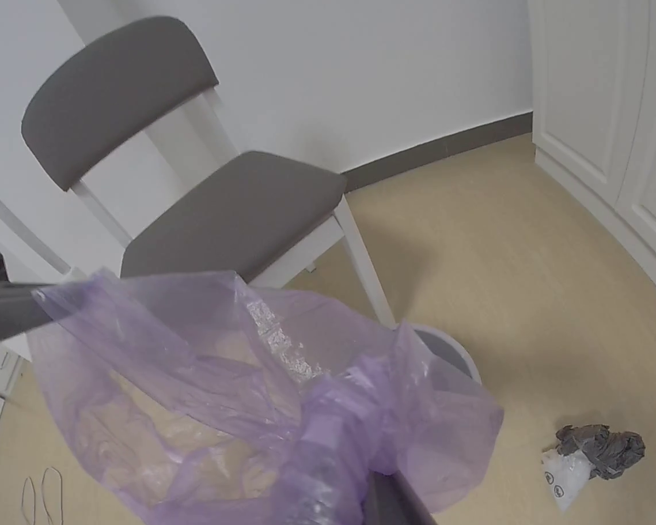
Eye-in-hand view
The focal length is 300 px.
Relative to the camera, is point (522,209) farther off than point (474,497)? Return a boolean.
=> True
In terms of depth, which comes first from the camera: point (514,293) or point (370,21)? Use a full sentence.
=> Between point (514,293) and point (370,21), the one more in the foreground is point (514,293).
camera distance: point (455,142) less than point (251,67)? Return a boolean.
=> False
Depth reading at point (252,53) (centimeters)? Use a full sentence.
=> The camera depth at point (252,53) is 80.5 cm.
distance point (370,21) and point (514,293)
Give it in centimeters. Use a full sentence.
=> The Euclidean distance from point (370,21) to point (514,293) measures 88.0 cm.
